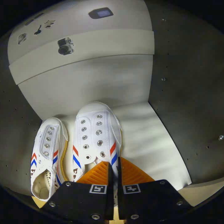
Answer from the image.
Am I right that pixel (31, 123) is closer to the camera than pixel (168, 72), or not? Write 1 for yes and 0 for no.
0
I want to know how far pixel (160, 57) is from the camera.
It's 15.5 centimetres away.
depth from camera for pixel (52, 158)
Roughly 14.3 centimetres.
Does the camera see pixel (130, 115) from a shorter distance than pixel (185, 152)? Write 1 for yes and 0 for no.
0
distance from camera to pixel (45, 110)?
The depth is 25.4 centimetres.
